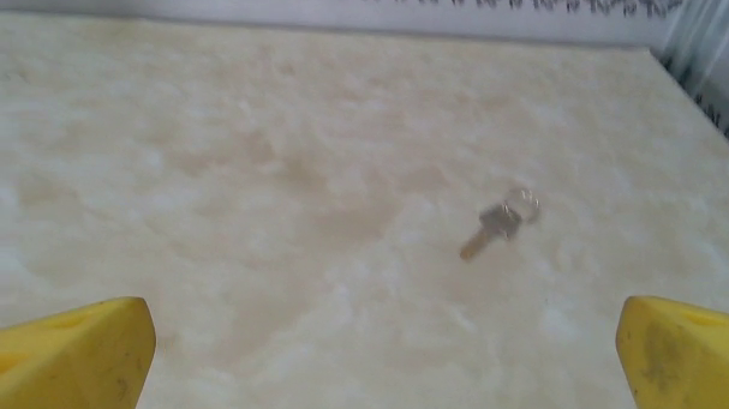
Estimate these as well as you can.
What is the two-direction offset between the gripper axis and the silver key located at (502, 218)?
It's 75 mm right and 102 mm down in the gripper's frame.
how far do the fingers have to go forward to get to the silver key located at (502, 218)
Roughly 181 mm.
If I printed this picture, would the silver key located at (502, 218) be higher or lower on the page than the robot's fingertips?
The silver key located at (502, 218) is higher in the picture.
